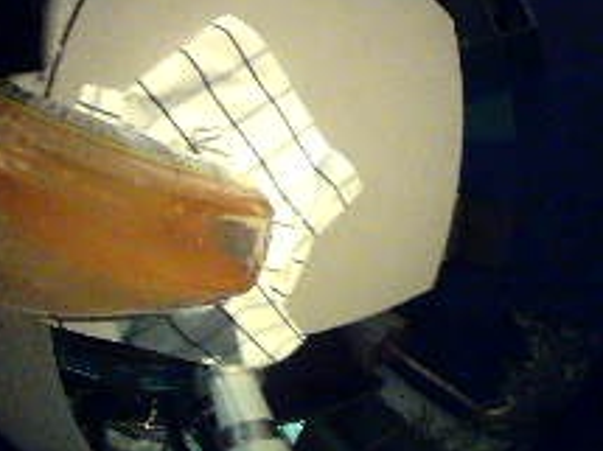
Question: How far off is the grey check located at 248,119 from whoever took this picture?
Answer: 224mm.

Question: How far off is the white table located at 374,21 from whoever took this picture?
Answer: 270mm.

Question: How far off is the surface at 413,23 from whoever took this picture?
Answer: 312mm.

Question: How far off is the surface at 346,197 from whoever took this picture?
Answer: 280mm.

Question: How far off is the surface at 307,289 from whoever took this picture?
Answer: 349mm.

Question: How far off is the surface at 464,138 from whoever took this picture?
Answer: 1169mm.

